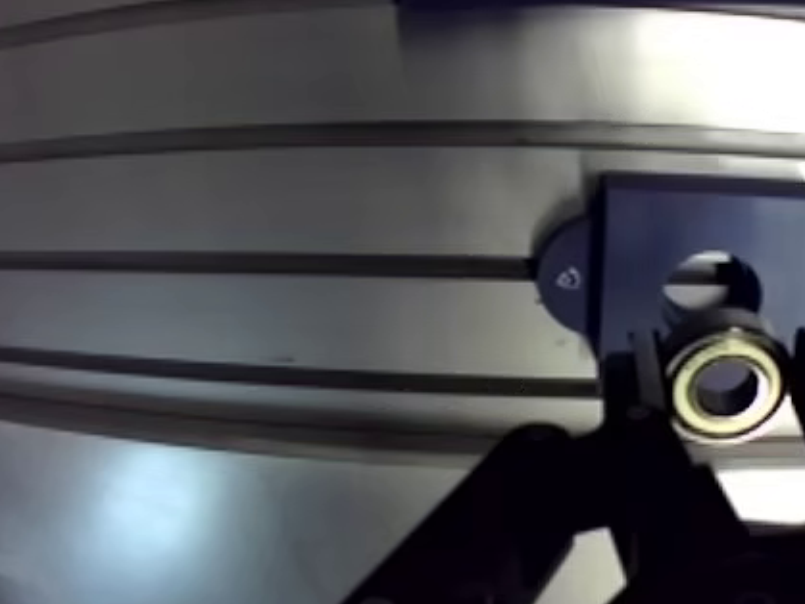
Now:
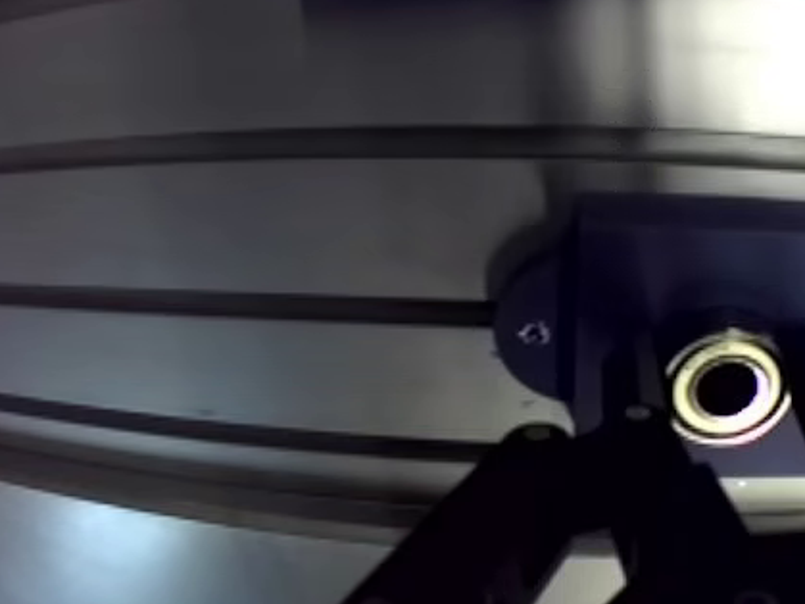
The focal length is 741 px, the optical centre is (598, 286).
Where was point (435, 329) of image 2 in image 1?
[487, 282]
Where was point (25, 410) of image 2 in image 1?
[103, 368]
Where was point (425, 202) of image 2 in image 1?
[486, 179]
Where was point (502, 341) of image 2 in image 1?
[543, 290]
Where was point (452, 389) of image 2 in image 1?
[498, 332]
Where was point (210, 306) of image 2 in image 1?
[296, 266]
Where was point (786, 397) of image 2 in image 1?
moved
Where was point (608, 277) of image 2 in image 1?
[630, 232]
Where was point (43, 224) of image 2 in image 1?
[145, 197]
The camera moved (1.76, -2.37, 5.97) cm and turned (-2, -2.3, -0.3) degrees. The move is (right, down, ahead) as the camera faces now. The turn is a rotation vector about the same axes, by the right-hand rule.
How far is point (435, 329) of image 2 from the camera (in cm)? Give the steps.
Match in image 1: (487, 282)
Lens distortion: small
Corrected for the turn = (487, 282) rotated by (2, 2.3, 0.3) degrees = (517, 256)
Parallax in x = 517 - 435 = 82 px
Pixels from centre = 517 - 598 = -81 px
Depth = (focal length · move right - pixels from centre · move ahead) / parallax = (741 · 1.76 - (-81) · 5.97) / 82 = (1304.16 - (-483.57)) / 82 = 1787.73 / 82 = 21.8 cm
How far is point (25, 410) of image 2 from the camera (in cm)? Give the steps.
Match in image 1: (103, 368)
Lens distortion: too large to triangulate
Depth ≈ 22.7 cm
